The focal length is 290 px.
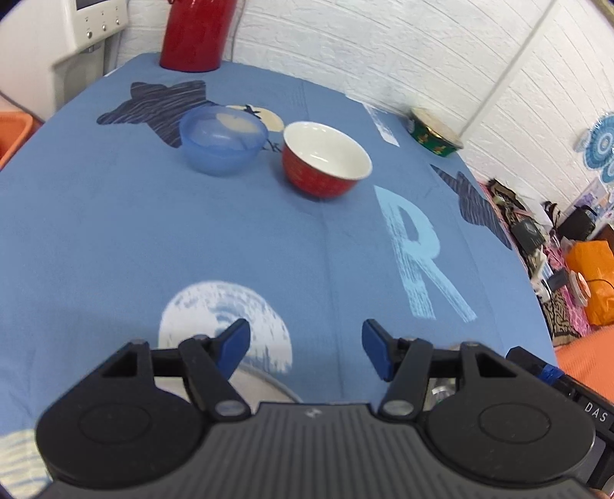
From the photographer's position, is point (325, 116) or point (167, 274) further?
point (325, 116)

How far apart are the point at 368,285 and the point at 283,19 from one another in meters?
0.607

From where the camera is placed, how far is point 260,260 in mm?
259

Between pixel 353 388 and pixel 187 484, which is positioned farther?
pixel 353 388

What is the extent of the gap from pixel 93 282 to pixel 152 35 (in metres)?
0.644

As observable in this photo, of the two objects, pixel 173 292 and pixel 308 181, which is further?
pixel 308 181

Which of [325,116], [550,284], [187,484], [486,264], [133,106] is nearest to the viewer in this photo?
[187,484]

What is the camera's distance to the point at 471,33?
48.4 cm

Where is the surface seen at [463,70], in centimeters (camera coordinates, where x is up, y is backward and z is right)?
(49.9, -57.6, 39.4)

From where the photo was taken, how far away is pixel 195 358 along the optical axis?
0.269 ft

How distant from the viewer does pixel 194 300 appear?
212 mm

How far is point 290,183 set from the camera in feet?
1.117

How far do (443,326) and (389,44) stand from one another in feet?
2.094

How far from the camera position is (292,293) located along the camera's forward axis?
0.252 metres

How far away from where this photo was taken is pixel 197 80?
433 mm

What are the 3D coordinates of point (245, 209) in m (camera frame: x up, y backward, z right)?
(0.048, -0.289, -0.074)

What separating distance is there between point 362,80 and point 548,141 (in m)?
0.743

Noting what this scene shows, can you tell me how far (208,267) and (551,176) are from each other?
1.293 meters

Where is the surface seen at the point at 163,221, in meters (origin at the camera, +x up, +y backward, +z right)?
(0.032, -0.241, -0.144)

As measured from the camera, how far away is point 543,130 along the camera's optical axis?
0.694 metres

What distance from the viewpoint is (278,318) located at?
0.763ft

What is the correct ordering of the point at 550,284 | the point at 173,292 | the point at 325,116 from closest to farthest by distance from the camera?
1. the point at 173,292
2. the point at 325,116
3. the point at 550,284

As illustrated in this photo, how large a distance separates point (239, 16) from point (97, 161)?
486 mm
